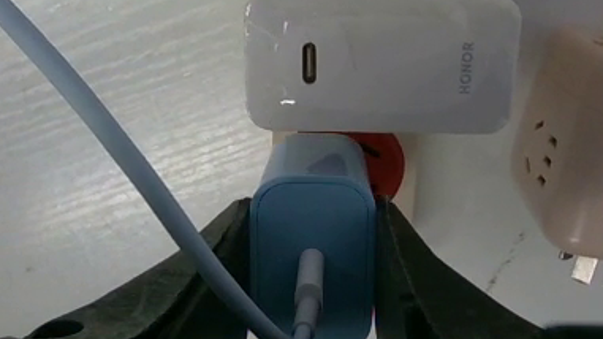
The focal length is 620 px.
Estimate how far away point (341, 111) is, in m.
0.129
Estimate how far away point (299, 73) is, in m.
0.126
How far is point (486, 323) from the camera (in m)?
0.078
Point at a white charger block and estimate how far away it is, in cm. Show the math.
Location: (377, 53)
Edges: (245, 52), (516, 55)
Size in the image = sqrt((516 - 245)**2 + (55 - 52)**2) = 271 px
Real size ~ 5.4 cm
Depth = focal length * real size / size in the image = 620 * 5.4 / 271 = 12.4 cm
